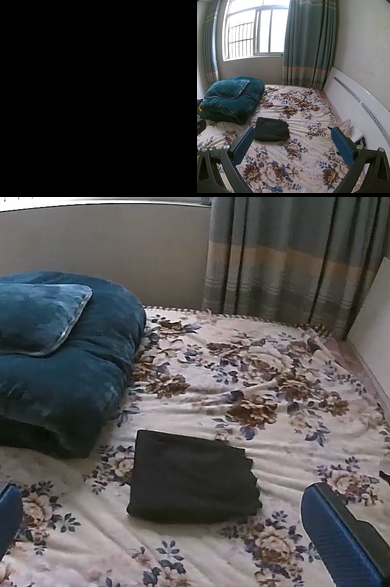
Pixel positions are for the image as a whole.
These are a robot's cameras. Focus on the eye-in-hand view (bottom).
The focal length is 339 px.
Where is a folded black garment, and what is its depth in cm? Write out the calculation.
Pixel: (192, 477)
Edge pixels: (131, 473), (259, 490)
Apparent size = sqrt((259 - 131)^2 + (490 - 473)^2) = 129 px
Actual size: about 33.4 cm
Distance from the camera = focal length * actual size / apparent size = 339 * 33.4 / 129 = 87.8 cm
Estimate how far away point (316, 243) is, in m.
1.449
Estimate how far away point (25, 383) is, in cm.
82.7
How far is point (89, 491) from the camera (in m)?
0.820
